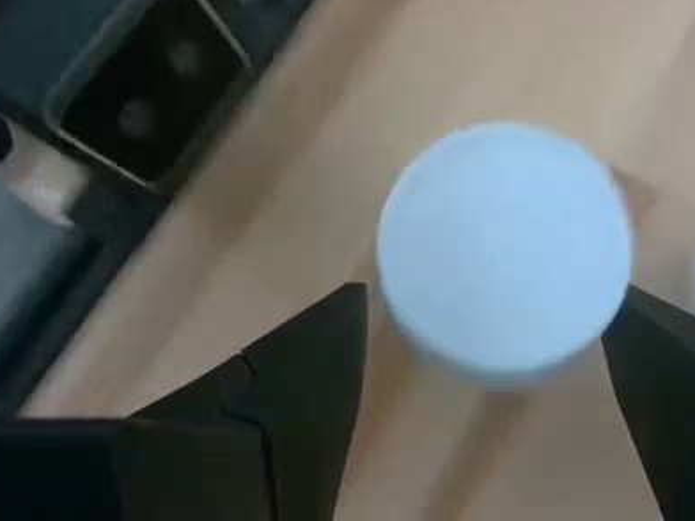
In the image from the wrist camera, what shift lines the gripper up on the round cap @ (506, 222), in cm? right by 0.1 centimeters and up by 2.2 centimeters
